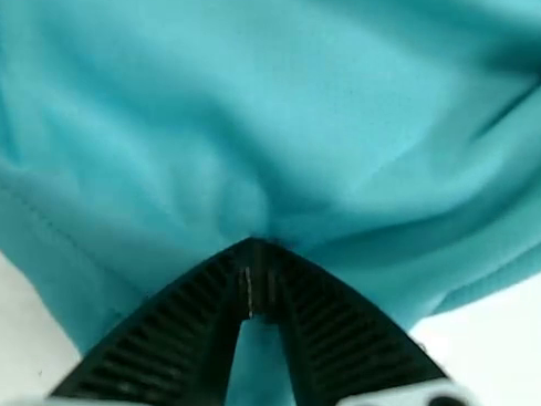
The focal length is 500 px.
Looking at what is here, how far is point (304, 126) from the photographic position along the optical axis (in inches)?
4.59

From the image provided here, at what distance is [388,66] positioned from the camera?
0.117 meters

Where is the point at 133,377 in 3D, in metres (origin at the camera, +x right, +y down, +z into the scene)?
(-0.023, 0.029, 0.086)

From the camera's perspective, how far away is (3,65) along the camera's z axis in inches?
4.57

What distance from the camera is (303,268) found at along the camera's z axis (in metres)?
0.113

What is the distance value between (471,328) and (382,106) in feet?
0.193

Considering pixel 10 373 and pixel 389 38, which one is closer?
pixel 389 38

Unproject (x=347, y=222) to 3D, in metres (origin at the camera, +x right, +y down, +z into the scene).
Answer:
(0.019, 0.005, 0.122)

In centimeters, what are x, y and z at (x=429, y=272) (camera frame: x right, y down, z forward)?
(3.9, 1.7, 12.1)

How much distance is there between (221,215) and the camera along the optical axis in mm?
125

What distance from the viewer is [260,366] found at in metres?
0.132

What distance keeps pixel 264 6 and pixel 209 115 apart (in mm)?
28

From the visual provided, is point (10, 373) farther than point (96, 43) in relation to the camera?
Yes

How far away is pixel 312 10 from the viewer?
113 mm

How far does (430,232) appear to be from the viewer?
0.122 meters

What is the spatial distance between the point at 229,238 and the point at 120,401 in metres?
0.052

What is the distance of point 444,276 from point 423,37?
0.057 meters

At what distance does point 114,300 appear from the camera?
0.423 ft

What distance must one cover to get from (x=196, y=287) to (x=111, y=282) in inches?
1.29
